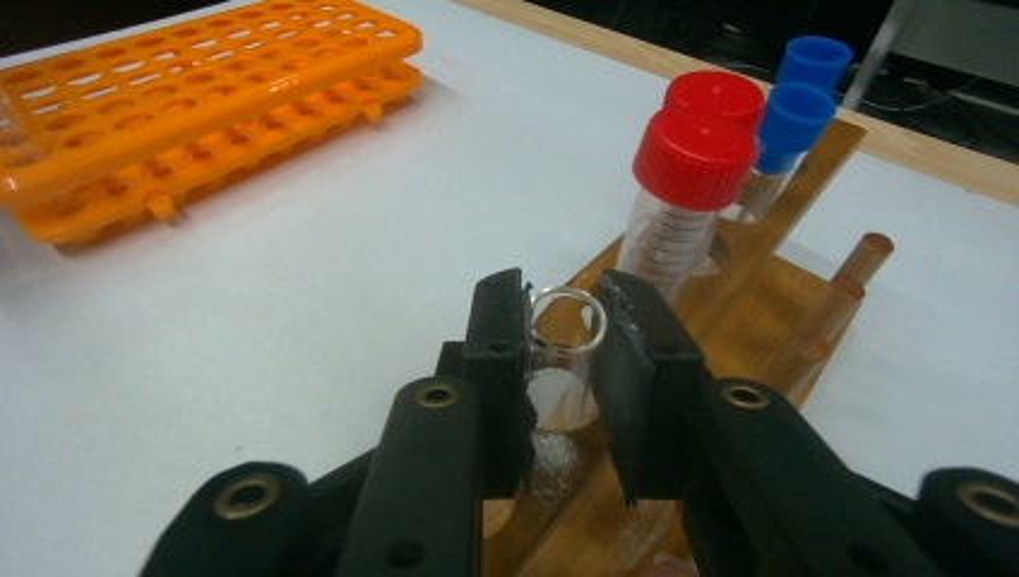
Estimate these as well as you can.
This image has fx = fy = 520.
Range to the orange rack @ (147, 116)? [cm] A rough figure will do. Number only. 26
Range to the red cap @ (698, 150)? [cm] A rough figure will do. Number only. 9
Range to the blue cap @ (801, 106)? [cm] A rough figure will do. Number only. 13
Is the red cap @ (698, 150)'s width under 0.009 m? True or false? false
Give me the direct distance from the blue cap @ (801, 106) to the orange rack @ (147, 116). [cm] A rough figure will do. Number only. 29
